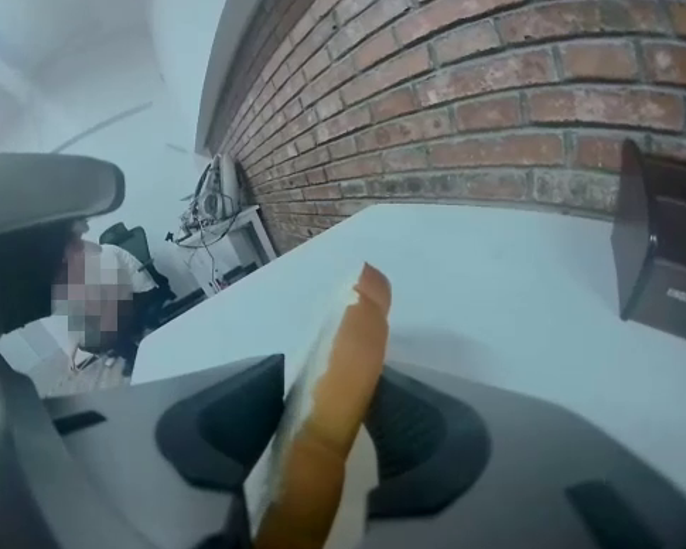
Operator: How far away does the point at (x=495, y=210) sit from the point where this was shot?
a: 66.4cm
b: 31.9cm
Robot: b
Operator: Is the point at (x=161, y=353) or is the point at (x=238, y=204) the farther one from the camera?
a: the point at (x=161, y=353)
b: the point at (x=238, y=204)
Robot: b
Operator: What depth does the camera see the point at (x=146, y=251) at?
a: 80.2cm
b: 220.5cm
c: 133.0cm
Robot: c
Operator: Depth ordering question: the point at (x=270, y=295) in front of the point at (x=171, y=235) relative to the camera?
a: No
b: Yes
Robot: b
Operator: Need depth of the point at (x=491, y=364) from the camera.
a: 13.4cm
b: 27.9cm
Robot: a
Operator: I want to know how far the point at (x=495, y=210) is from the point at (x=270, y=295).
a: 39.6cm
b: 10.3cm
c: 77.5cm
d: 20.2cm
Robot: a
